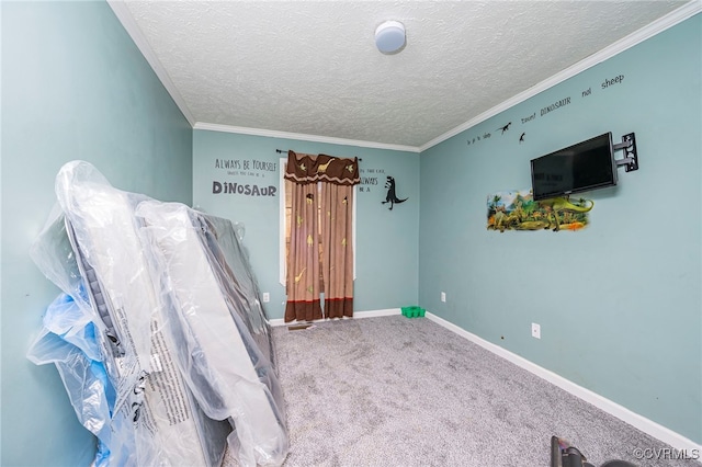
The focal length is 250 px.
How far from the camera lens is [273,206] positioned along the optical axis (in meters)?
3.04

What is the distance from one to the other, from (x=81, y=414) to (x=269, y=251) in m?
2.16

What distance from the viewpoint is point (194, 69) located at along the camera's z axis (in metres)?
1.85

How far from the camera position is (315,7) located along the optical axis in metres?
1.32

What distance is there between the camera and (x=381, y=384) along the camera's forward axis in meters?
1.88

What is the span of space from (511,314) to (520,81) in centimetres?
196

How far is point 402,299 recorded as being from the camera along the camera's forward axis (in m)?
3.51

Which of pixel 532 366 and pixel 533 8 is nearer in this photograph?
pixel 533 8

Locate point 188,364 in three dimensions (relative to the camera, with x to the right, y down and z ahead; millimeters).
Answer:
(-684, 550, 1048)

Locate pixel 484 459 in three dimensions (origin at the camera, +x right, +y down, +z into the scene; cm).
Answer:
(68, 115, 127)

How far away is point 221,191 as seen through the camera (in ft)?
9.41

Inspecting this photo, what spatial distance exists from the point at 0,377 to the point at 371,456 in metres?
1.45

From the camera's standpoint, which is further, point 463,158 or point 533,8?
point 463,158

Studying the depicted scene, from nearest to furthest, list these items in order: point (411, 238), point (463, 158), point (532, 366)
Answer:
point (532, 366) < point (463, 158) < point (411, 238)

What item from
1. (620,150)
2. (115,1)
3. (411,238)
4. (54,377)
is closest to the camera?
(54,377)

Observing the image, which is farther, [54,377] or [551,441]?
[551,441]

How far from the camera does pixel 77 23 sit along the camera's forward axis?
40.9 inches

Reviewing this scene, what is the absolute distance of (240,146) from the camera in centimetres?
292

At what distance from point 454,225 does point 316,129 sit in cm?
197

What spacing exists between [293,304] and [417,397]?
5.81 ft

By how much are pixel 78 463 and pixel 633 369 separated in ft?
9.38

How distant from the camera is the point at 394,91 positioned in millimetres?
2135

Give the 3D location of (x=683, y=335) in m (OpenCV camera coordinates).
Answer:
(1.77, 0.54, 1.32)
